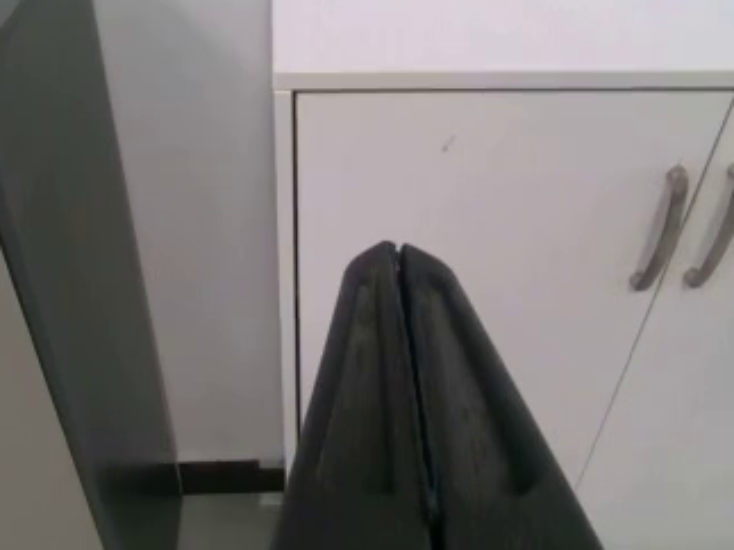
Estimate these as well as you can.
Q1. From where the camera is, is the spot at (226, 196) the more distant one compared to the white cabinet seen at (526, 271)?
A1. Yes.

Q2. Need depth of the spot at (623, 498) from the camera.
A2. Around 80.3 centimeters.

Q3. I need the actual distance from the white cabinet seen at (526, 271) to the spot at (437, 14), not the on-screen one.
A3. Around 19.7 centimeters.

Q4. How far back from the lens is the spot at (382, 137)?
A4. Around 48.6 centimeters.

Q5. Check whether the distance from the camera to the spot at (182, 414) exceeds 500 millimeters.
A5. Yes.

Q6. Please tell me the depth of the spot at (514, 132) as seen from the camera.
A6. Around 49.5 centimeters.

